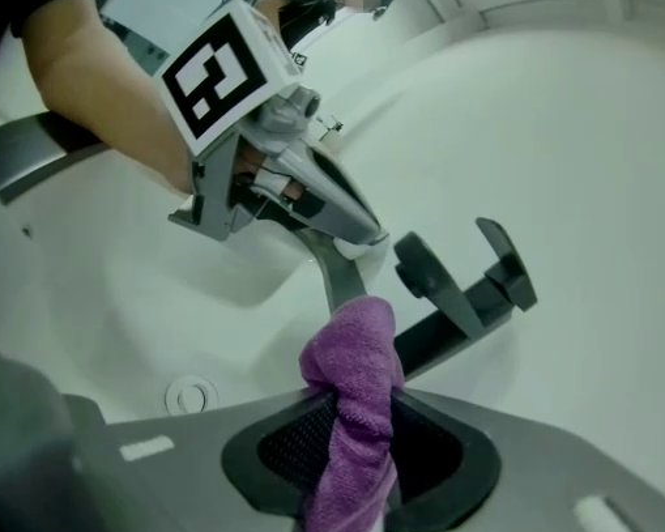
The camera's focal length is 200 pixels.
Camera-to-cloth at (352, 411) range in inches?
3.2 inches
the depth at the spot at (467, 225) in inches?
10.2 inches
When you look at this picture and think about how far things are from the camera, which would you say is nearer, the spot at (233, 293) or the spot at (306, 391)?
the spot at (306, 391)
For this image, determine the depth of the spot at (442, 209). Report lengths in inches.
12.2 inches
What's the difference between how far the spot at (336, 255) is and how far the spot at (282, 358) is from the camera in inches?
4.9 inches
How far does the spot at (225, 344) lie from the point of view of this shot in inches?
9.5 inches
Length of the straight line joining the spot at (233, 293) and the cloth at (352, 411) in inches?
10.3 inches
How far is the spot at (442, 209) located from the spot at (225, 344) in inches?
15.7 inches
